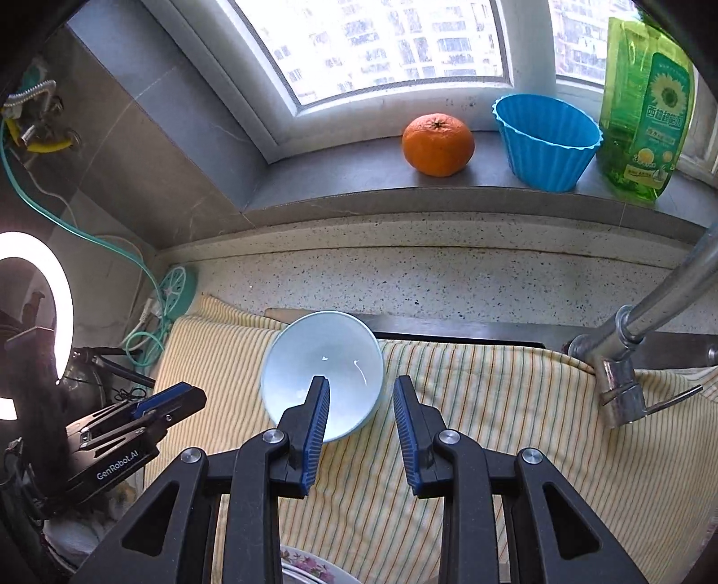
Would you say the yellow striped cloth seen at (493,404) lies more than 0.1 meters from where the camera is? Yes.
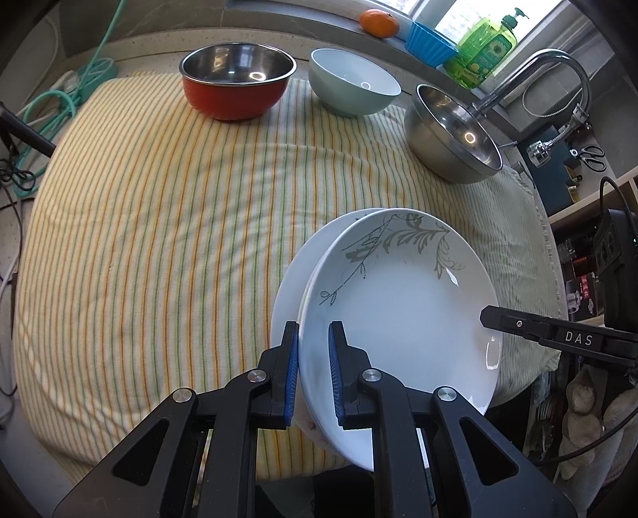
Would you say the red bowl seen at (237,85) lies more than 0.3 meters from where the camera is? No.
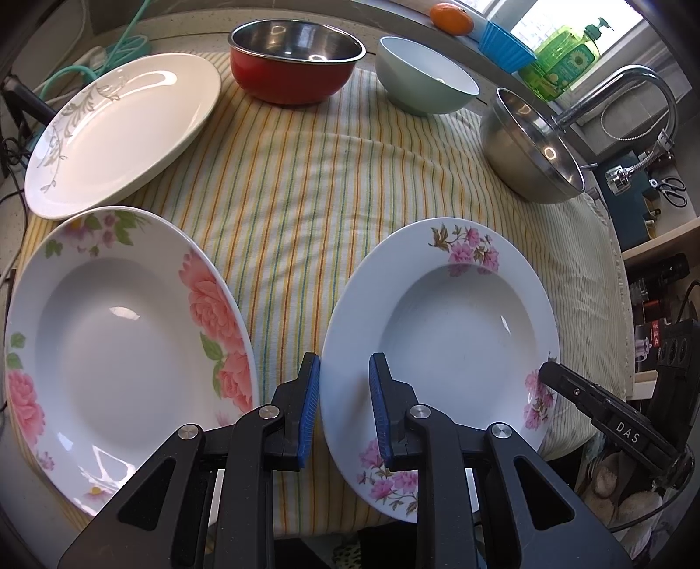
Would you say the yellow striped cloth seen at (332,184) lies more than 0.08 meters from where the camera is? Yes.
